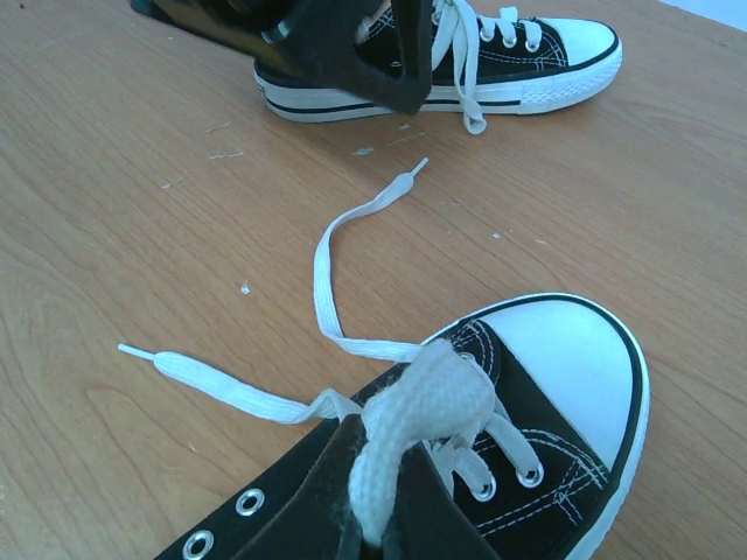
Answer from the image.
Which wording, farther from or closer to, turns 'the shoe at (504, 64) is ___ the lens than the knot at (441, 397)' into an incorrect statement? closer to
If the gripper traveled in a straight line from the camera to each object, which trip would be shorter, the shoe at (504, 64) or the knot at (441, 397)? the knot
Treated as a south-up map, would the shoe at (504, 64) lie to the south of the knot at (441, 397)? yes
If the photo is revealed on screen with a downward wipe, which of the shoe at (504, 64) or the knot at (441, 397) shows up first? the shoe
If this photo were flipped horizontally, which side of the knot at (441, 397) would the white toe cap at (587, 40) appear on, left or right? left
If the knot at (441, 397) were exchanged with the white toe cap at (587, 40), would the knot at (441, 397) have to travel leftward in the camera's view? no
